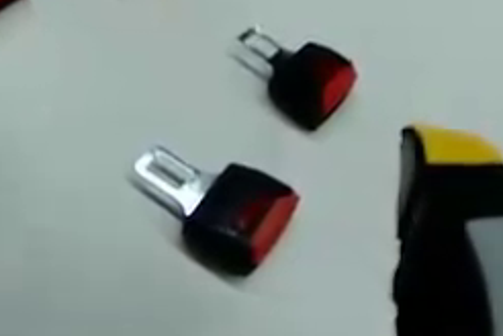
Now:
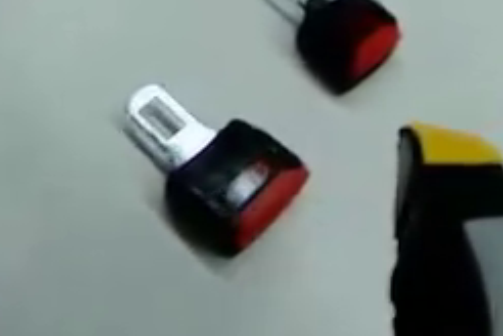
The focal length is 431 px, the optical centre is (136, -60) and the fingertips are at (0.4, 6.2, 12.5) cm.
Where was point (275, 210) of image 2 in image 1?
[276, 232]
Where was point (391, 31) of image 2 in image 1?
[348, 73]
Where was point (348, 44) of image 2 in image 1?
[315, 88]
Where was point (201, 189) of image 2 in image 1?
[216, 223]
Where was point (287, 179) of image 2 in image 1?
[282, 205]
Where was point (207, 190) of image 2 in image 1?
[222, 223]
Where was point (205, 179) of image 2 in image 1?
[218, 215]
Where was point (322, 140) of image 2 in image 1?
[303, 170]
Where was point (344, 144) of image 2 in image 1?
[322, 172]
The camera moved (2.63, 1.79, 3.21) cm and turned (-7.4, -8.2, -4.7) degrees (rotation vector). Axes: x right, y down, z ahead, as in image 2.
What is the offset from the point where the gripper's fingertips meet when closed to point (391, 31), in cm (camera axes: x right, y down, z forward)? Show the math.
In image 1: (348, 73)
Lens distortion: too large to triangulate
Depth by eye ~ 20.4 cm
Right of the camera ~ 14.0 cm
Down from the camera ~ 5.1 cm
Offset = (right, down, depth) - fingertips = (14.0, 5.1, 20.4) - (0.4, 6.2, 12.5) = (13.6, -1.1, 7.9) cm
Between the fingers? no
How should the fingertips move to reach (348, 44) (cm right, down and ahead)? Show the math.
In image 1: (315, 88)
Lens distortion: too large to triangulate
Depth by eye ~ 19.8 cm
Right of the camera ~ 10.9 cm
Down from the camera ~ 5.3 cm
Offset = (right, down, depth) - fingertips = (10.9, 5.3, 19.8) - (0.4, 6.2, 12.5) = (10.5, -0.9, 7.3) cm
Between the fingers? no
